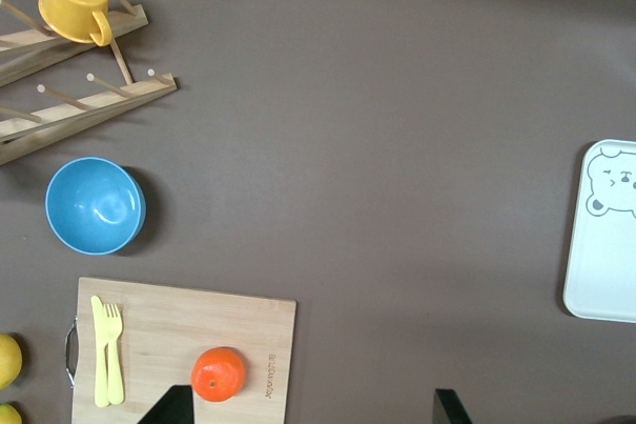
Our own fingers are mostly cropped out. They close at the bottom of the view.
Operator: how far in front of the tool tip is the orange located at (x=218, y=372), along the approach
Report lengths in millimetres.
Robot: 392 millimetres.
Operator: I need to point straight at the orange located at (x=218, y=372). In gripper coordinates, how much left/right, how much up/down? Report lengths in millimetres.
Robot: 160 millimetres left, then 134 millimetres down.
